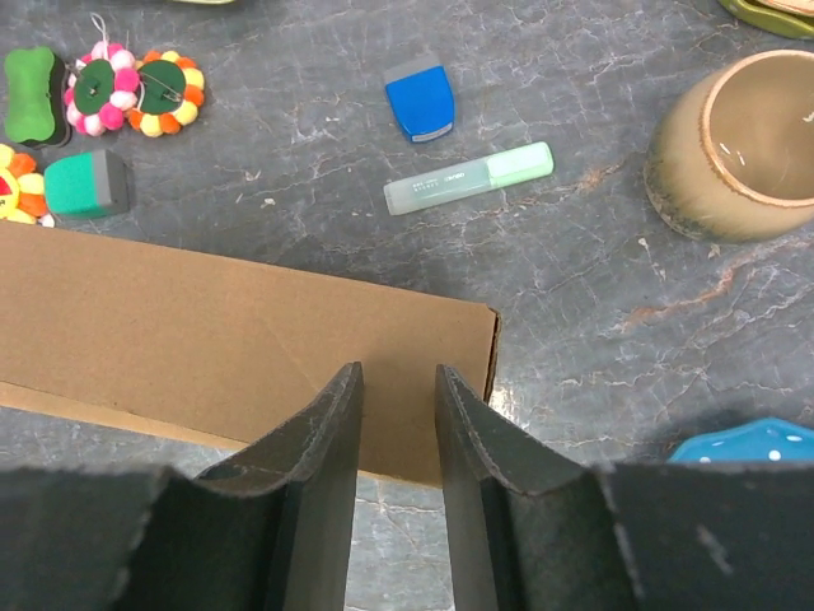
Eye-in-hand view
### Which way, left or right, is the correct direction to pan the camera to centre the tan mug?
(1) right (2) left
(1)

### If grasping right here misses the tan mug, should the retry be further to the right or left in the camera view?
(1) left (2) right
(2)

